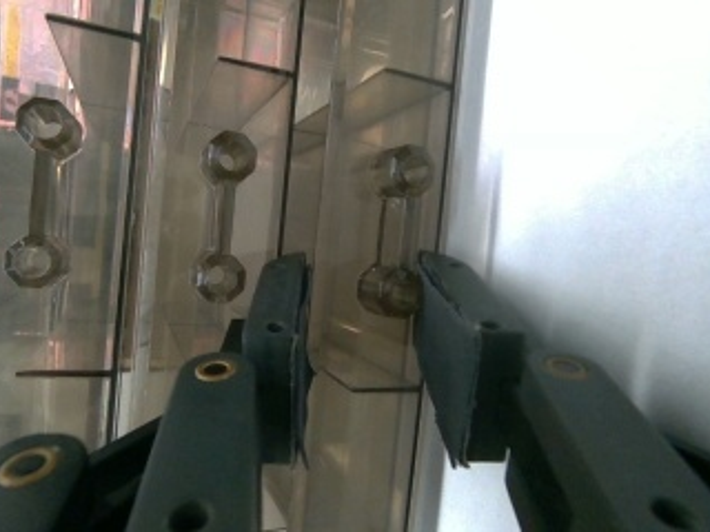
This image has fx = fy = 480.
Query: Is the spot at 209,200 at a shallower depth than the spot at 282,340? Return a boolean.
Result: False
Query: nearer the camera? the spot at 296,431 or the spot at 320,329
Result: The spot at 296,431
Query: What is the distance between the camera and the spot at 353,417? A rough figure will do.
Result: Roughly 10 centimetres
